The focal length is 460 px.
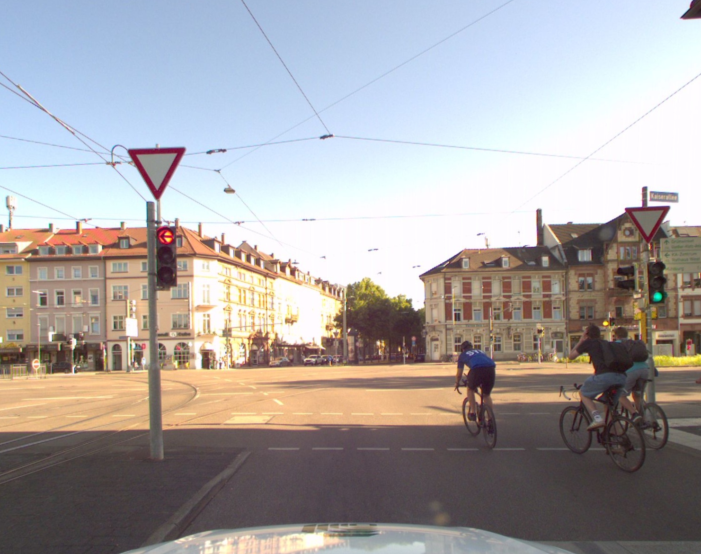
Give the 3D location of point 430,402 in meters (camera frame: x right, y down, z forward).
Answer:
(2.24, 3.48, 12.61)

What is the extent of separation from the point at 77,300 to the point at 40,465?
216 feet

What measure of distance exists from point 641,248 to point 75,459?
66.6 meters

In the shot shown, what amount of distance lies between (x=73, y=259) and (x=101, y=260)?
3560 mm

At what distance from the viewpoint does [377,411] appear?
10774mm

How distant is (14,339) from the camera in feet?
185

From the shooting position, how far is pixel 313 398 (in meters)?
13.6

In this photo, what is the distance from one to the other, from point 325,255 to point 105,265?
4850cm

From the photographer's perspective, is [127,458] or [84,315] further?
[84,315]

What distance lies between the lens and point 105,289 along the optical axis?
57.6 meters

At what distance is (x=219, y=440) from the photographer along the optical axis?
7162 mm

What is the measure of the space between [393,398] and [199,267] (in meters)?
49.4

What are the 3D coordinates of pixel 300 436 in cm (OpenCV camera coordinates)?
(-87, 272, 763)

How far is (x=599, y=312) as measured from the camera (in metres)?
58.3

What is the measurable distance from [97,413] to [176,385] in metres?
10.4

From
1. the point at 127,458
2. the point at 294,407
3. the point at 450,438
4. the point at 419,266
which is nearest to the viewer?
the point at 127,458

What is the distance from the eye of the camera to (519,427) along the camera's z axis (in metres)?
8.63

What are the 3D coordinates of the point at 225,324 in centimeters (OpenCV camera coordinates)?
(-1684, 632, 6089)

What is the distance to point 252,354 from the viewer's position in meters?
68.4

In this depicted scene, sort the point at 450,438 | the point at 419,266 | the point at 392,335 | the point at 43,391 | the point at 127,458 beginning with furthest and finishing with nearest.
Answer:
the point at 392,335 → the point at 419,266 → the point at 43,391 → the point at 450,438 → the point at 127,458

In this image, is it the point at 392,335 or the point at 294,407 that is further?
the point at 392,335

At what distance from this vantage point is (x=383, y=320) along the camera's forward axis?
6903 centimetres

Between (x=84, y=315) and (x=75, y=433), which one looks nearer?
(x=75, y=433)
